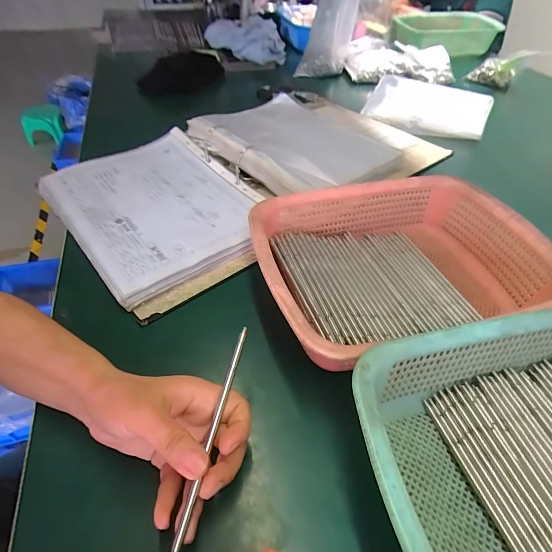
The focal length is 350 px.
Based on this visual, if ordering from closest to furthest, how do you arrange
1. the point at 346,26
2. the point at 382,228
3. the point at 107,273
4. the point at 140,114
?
the point at 107,273, the point at 382,228, the point at 140,114, the point at 346,26

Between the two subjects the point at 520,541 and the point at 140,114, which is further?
the point at 140,114

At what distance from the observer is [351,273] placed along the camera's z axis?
14.97 inches

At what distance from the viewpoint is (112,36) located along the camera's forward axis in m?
0.871

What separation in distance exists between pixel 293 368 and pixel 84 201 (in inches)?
13.80

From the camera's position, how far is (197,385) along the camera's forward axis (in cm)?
25.2

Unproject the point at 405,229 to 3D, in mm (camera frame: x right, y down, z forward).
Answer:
(177, -64, 473)

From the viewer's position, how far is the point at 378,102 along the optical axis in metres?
0.765

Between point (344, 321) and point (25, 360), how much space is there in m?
0.266

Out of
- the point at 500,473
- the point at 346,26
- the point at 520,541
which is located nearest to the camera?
the point at 520,541

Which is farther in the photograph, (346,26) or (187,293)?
(346,26)

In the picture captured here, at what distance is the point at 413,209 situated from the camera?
0.459 meters

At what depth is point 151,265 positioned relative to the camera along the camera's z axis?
390 millimetres

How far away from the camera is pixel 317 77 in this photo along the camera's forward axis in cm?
85.8

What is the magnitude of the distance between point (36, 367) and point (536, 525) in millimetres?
378

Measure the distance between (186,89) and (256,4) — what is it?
0.511 meters

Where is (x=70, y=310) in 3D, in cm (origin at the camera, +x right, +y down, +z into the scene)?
(-20.8, 3.5, 35.2)

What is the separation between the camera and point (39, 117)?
1523mm

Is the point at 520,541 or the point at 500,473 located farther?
the point at 500,473

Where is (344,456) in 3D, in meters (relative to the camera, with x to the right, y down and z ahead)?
(0.055, 0.144, 0.275)

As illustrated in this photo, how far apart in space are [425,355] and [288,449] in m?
0.134

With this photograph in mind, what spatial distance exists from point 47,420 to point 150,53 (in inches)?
34.91

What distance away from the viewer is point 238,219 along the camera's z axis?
1.494ft
